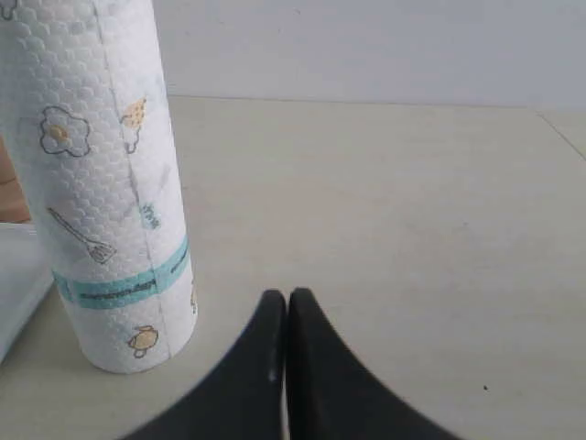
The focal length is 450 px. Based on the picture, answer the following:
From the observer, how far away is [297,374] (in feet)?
0.29

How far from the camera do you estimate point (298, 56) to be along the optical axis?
2.078 feet

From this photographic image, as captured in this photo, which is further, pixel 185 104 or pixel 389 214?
pixel 185 104

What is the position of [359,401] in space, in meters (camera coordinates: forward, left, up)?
(0.069, -0.010, -0.030)

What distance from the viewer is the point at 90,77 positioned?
0.634ft

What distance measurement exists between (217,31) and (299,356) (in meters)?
0.60

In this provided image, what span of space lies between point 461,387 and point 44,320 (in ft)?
0.95

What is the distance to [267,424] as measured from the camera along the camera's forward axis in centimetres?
6.2

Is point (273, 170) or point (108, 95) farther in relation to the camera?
point (273, 170)

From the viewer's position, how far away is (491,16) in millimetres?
592

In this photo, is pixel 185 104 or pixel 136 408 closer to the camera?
pixel 136 408

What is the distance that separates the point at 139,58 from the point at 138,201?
0.235 feet

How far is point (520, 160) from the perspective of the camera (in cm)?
54.0

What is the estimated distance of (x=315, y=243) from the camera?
406mm

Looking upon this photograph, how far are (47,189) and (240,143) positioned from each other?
13.92 inches

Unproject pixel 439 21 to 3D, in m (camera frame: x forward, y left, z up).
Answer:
(0.598, -0.195, 0.236)

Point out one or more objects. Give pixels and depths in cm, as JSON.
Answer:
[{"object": "paper towel roll", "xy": [100, 184], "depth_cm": 21.9}]

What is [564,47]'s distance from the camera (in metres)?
0.61
